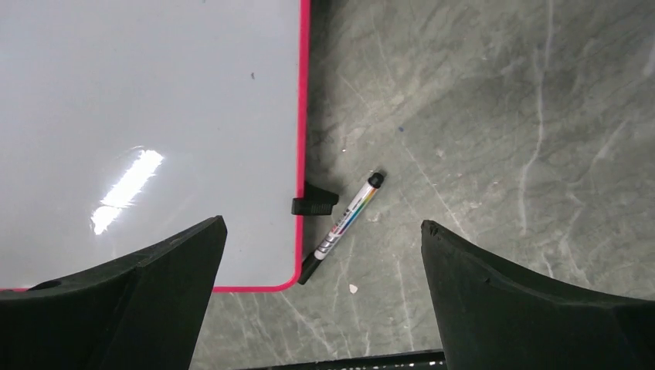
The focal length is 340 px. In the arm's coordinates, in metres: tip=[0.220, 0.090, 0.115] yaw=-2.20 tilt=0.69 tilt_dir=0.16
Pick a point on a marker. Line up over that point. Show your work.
Marker: at (314, 258)
Where the gripper would land: (403, 157)
Gap right in the image: about -0.069 m
Gap up in the image: about -0.104 m
Image right, in the arm's axes = (cos(yaw), sin(yaw)) = (cos(-2.20), sin(-2.20)) = (-0.589, -0.808)
Image up, in the arm's axes = (-sin(yaw), cos(yaw)) = (0.808, -0.589)
Move = gap right * image right + gap up * image up = -0.069 * (-0.589, -0.808) + (-0.104) * (0.808, -0.589) = (-0.043, 0.117) m
Goal = tip + move = (0.220, 0.090) + (-0.043, 0.117) = (0.177, 0.207) m
Distance to move = sqrt((-0.043)^2 + 0.117^2) = 0.125 m
Lined up before moving (within 0.02 m)? 0.125 >= 0.02, so no
